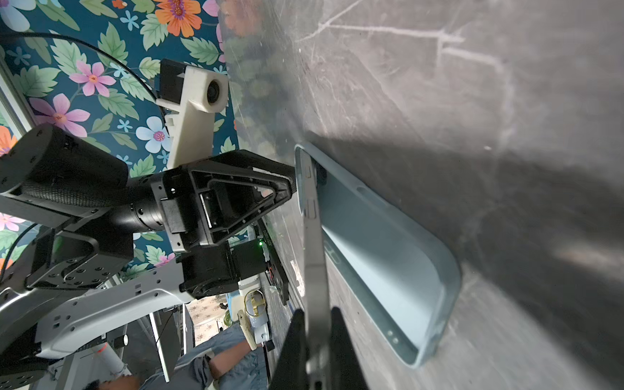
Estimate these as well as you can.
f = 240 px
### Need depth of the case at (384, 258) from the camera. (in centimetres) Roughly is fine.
That's 14 centimetres.

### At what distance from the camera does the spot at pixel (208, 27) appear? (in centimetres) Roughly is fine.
55 centimetres or so.

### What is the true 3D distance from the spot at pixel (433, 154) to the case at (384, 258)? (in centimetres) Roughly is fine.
They're about 7 centimetres apart.

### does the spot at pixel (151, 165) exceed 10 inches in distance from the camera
yes

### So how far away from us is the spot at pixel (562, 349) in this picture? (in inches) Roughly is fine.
Approximately 3 inches.

